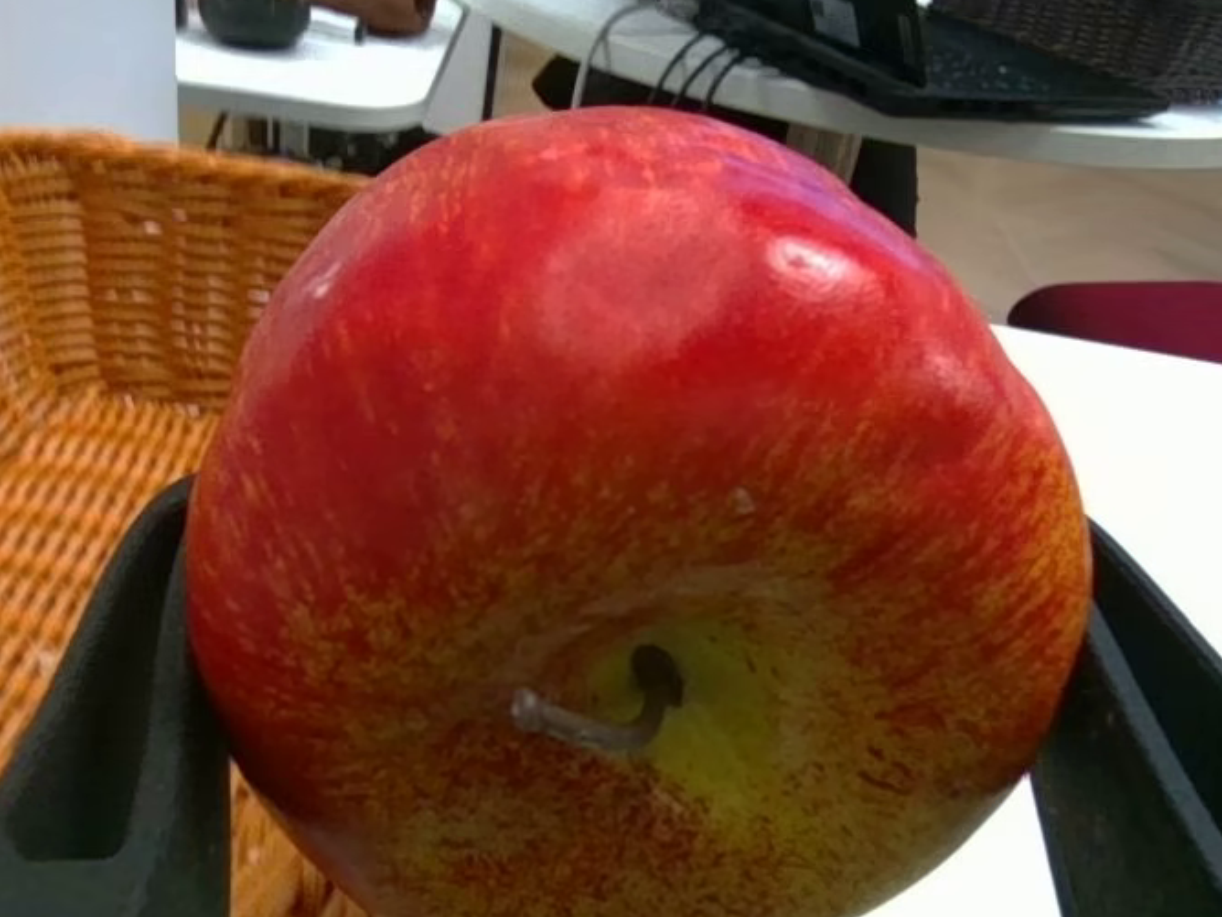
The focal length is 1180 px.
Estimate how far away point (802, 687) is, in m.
0.092
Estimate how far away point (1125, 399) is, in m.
0.506
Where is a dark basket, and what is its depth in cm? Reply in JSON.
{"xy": [1169, 22], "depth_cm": 85.9}
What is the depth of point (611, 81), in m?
0.903
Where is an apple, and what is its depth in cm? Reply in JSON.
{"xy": [641, 559], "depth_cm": 8.1}
